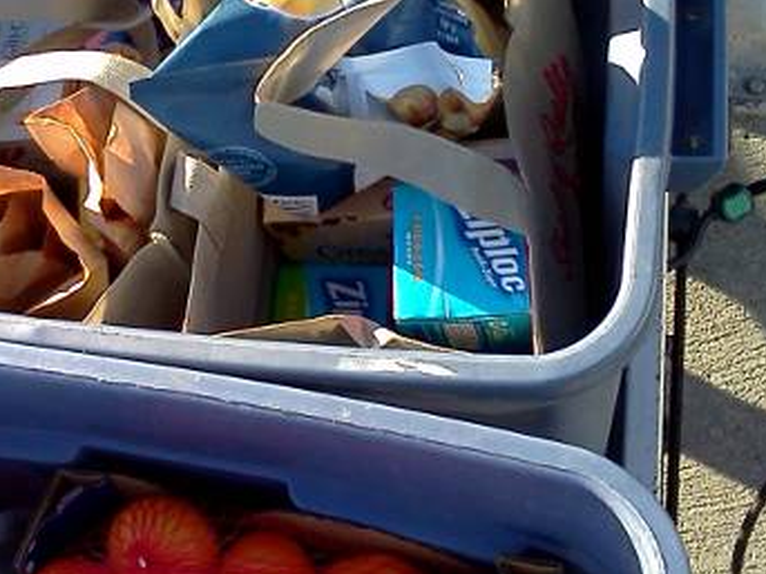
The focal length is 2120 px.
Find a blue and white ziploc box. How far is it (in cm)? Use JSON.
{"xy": [458, 278], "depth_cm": 136.6}
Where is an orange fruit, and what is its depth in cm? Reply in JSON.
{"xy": [161, 550], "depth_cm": 135.2}
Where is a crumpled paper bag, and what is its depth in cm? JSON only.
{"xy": [16, 242], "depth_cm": 151.9}
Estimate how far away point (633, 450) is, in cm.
139.7
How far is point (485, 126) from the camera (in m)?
1.44
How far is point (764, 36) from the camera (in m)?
1.66
